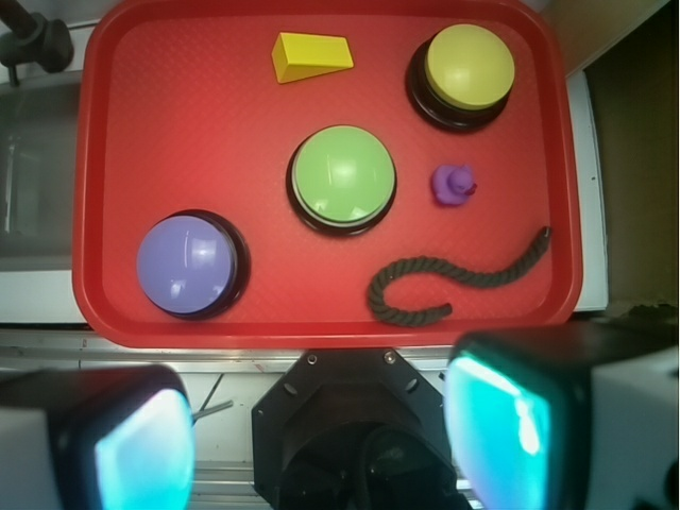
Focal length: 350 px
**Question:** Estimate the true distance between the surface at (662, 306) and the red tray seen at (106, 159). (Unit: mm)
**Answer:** Estimated: 465 millimeters.

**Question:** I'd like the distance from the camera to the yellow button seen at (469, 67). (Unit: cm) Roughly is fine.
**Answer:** About 26 centimeters from the camera.

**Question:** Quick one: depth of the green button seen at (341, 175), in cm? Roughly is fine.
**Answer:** Roughly 25 centimeters.

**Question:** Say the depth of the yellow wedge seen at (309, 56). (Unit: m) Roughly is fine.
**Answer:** I'd estimate 0.28 meters.

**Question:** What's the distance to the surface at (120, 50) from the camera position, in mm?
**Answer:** Depth: 288 millimeters.

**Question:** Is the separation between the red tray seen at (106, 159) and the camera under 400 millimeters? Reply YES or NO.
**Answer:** YES

